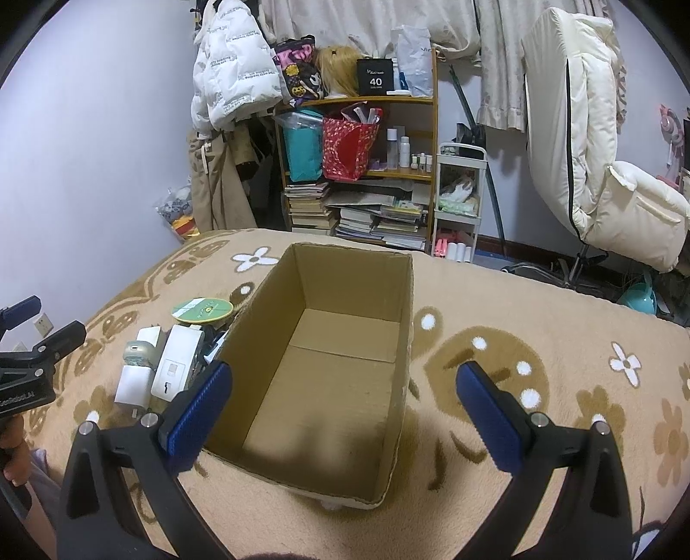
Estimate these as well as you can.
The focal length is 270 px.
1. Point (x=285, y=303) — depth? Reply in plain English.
31.0 centimeters, roughly.
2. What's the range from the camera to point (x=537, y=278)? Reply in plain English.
Its depth is about 98.7 centimeters.
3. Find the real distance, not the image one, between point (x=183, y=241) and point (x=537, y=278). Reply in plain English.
176.5 centimeters or so.
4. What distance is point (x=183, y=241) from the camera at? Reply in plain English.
Looks like 122.8 centimeters.
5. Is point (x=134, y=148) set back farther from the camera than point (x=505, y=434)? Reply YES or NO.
YES
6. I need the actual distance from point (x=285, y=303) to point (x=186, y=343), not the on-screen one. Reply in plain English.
That's roughly 15.3 centimeters.
